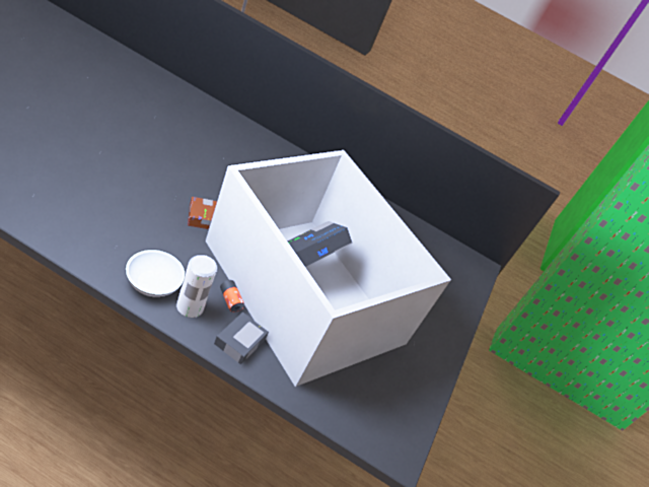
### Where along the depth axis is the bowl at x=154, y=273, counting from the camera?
1.38 metres

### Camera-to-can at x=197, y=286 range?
1.26 metres

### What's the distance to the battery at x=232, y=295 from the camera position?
1.37 metres

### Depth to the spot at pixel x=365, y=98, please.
1.71 metres

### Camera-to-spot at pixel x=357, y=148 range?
1.80 metres

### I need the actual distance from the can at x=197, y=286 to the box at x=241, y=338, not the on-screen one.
0.14 metres

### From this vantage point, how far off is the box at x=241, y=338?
1.31 metres

